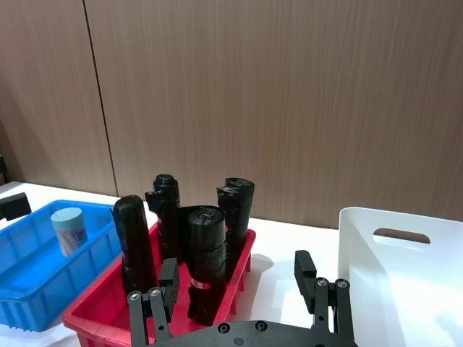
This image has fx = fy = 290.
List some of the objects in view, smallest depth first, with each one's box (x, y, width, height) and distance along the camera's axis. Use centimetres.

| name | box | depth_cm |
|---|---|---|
| black plastic bag roll | [183, 206, 43, 119] | 33.9 |
| black plastic bag roll | [112, 195, 45, 100] | 36.1 |
| blue plastic bin | [0, 200, 121, 132] | 36.3 |
| red plastic bin | [63, 224, 192, 123] | 36.3 |
| black plastic bag roll | [217, 178, 38, 102] | 42.2 |
| black plastic bag roll | [145, 174, 37, 89] | 44.9 |
| plastic container | [339, 207, 124, 140] | 45.1 |
| plastic container | [51, 207, 37, 50] | 48.9 |

